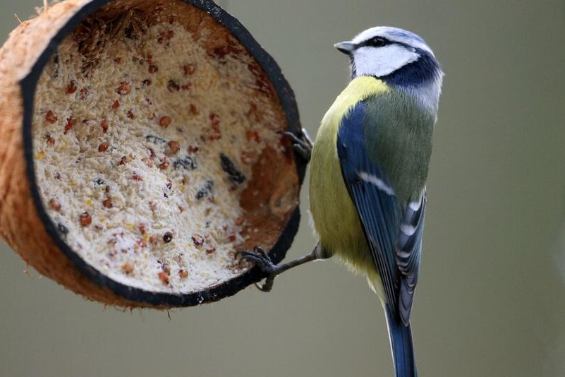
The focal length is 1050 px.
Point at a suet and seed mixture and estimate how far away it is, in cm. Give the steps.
Location: (151, 154)
Edges: (136, 29), (172, 291)
Size in pixels = √((172 − 136)² + (291 − 29)²) = 264 px
True size ≈ 7.9 cm
Depth = focal length × true size / size in pixels = 1050 × 7.9 / 264 = 31.4 cm
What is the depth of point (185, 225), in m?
0.32
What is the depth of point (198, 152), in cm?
33.2
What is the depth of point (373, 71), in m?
0.36
